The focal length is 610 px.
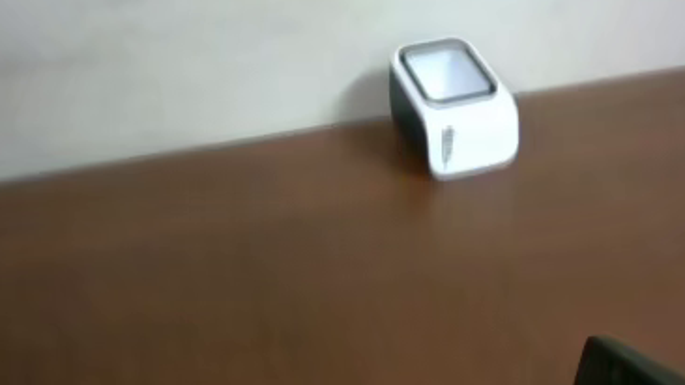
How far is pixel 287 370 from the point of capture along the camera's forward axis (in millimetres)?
399

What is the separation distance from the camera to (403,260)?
0.485 m

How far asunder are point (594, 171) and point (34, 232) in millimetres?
515

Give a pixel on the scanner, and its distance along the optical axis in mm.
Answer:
[455, 109], 556 mm

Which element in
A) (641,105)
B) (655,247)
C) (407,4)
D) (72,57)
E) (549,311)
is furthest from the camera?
(641,105)

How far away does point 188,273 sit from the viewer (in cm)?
48.2

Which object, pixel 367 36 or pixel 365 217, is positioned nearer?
pixel 365 217

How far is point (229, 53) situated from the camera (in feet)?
1.987

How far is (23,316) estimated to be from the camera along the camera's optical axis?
44.8 centimetres

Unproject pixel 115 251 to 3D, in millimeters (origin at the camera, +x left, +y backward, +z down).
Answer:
(196, -508, 51)

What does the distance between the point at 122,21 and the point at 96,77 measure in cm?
6.5

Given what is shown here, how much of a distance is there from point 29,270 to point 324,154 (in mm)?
299

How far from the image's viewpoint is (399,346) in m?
0.413

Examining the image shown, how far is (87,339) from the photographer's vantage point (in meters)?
0.428

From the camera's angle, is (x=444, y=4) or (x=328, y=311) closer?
(x=328, y=311)

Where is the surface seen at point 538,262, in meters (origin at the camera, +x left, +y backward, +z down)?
(-0.145, -0.477, 0.052)

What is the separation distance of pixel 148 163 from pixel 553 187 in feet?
1.305

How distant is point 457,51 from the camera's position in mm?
610
